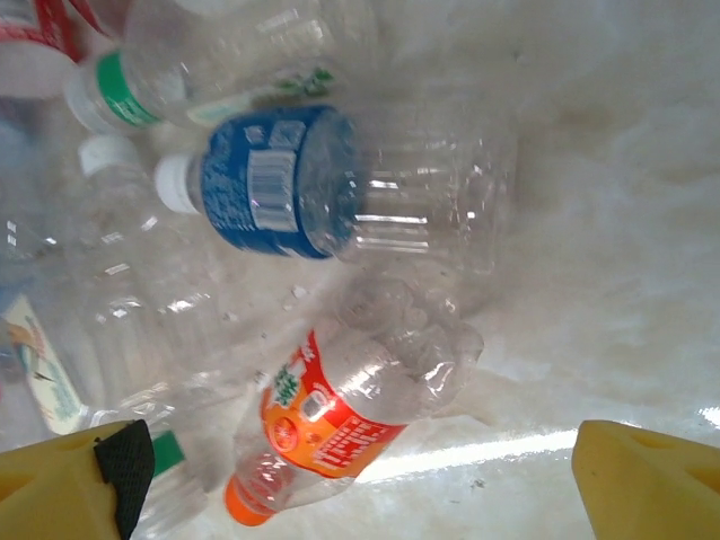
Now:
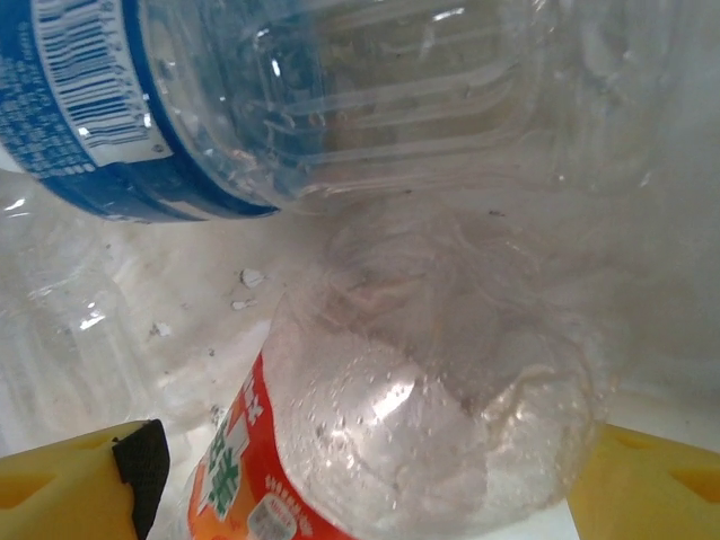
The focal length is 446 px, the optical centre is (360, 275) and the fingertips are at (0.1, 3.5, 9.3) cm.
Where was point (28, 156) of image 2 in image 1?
[221, 218]
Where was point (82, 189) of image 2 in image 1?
[242, 236]
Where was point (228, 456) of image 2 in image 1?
[290, 378]
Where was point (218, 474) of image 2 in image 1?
[283, 388]
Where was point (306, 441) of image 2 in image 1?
[337, 369]
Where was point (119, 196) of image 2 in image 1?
[258, 241]
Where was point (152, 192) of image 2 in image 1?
[278, 242]
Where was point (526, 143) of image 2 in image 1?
[440, 249]
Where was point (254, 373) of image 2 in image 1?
[309, 339]
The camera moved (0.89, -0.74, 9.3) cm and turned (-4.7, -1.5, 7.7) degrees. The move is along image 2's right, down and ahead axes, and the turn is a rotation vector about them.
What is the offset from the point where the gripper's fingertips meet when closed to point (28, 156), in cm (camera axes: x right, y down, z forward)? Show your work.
Match in image 1: (221, 218)
Lens distortion: small
Corrected for the turn = (221, 218) rotated by (4.7, 1.5, -7.7) degrees = (223, 200)
Shift in x = 223 - 28 = 195 px
Pixels from centre = 223 - 360 = -137 px
Depth = (focal length × move right - pixels from centre × move ahead) / shift = (446 × 0.89 - (-137) × 9.3) / 195 = (396.94 - (-1274.1)) / 195 = 1671.04 / 195 = 8.6 cm
Right of the camera = (x - centre x) × depth / focal length = (28 - 360) × 8.6 / 446 = -6.4 cm
Down from the camera = (y - centre y) × depth / focal length = (156 - 275) × 8.6 / 446 = -2.3 cm
Offset = (right, down, depth) - fingertips = (-6.4, -2.3, 8.6) - (0.1, 3.5, 9.3) = (-6.5, -5.8, -0.7) cm
Is that point where the fingertips would close? no
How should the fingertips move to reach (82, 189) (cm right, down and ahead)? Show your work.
Match in image 1: (242, 236)
Lens distortion: small
Corrected for the turn = (242, 236) rotated by (4.7, 1.5, -7.7) degrees = (247, 215)
Shift in x = 247 - 82 = 165 px
Pixels from centre = 247 - 360 = -113 px
Depth = (focal length × move right - pixels from centre × move ahead) / shift = (446 × 0.89 - (-113) × 9.3) / 165 = (396.94 - (-1050.9)) / 165 = 1447.84 / 165 = 8.8 cm
Right of the camera = (x - centre x) × depth / focal length = (82 - 360) × 8.8 / 446 = -5.5 cm
Down from the camera = (y - centre y) × depth / focal length = (189 - 275) × 8.8 / 446 = -1.7 cm
Offset = (right, down, depth) - fingertips = (-5.5, -1.7, 8.8) - (0.1, 3.5, 9.3) = (-5.6, -5.2, -0.5) cm
Is that point where the fingertips would close? no
